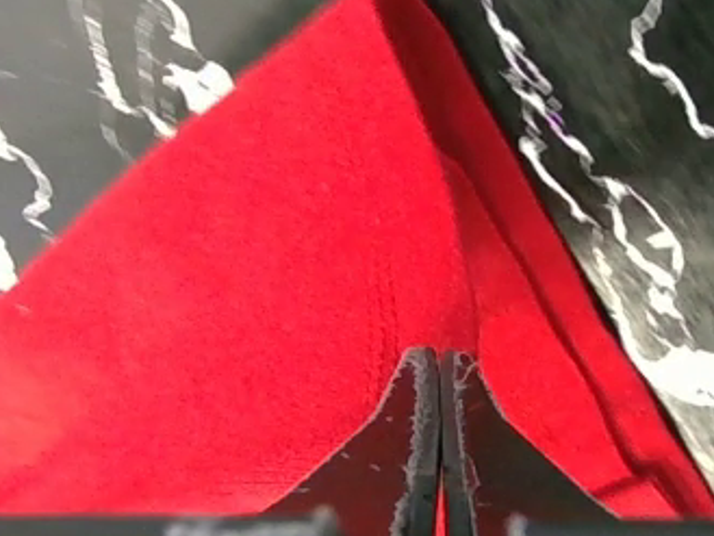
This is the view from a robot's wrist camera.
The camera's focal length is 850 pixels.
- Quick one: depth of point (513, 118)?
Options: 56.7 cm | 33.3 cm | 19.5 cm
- 19.5 cm
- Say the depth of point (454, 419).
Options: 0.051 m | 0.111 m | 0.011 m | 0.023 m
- 0.111 m
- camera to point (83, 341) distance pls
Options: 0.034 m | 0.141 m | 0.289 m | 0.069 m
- 0.289 m
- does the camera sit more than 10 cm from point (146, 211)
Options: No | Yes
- Yes
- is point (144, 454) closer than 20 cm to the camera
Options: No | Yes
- No
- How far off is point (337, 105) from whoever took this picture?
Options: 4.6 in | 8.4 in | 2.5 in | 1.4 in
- 8.4 in
